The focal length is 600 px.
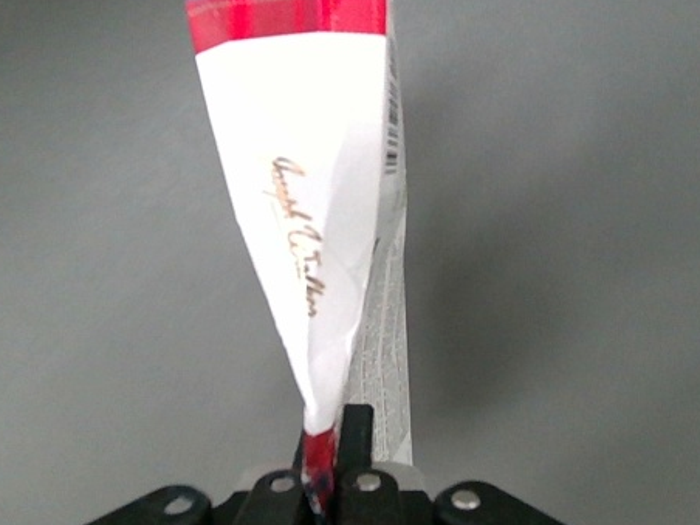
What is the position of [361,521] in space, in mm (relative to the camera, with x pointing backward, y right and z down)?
(-102, 2, 43)

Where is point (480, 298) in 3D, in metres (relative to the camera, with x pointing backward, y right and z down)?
(-0.381, 0.084, 0.022)

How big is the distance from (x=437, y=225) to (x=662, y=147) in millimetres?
146

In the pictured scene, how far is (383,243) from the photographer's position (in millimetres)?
140

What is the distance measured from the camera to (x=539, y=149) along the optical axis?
359 millimetres

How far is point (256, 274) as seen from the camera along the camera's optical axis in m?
0.382

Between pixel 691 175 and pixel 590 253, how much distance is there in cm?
7.8

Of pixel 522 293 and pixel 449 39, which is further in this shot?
pixel 522 293

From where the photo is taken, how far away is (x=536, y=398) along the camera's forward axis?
1.297ft

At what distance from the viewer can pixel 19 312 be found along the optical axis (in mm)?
390

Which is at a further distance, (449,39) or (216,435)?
(216,435)

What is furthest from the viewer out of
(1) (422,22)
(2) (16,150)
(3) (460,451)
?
(3) (460,451)

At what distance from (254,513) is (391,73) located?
9.0 centimetres

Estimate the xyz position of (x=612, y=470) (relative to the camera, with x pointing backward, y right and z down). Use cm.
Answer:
(-40.5, 17.9, 14.1)

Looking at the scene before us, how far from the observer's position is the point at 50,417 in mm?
406

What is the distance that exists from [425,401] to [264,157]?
0.302 m

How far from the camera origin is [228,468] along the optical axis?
411 millimetres

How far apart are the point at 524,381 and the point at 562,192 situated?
0.126 m

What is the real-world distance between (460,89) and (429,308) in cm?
13.7

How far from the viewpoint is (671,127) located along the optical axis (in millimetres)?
354

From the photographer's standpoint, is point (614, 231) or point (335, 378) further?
point (614, 231)

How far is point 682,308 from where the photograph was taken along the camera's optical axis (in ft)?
1.244

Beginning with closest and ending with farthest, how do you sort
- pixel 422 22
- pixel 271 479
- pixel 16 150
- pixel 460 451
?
pixel 271 479 < pixel 422 22 < pixel 16 150 < pixel 460 451
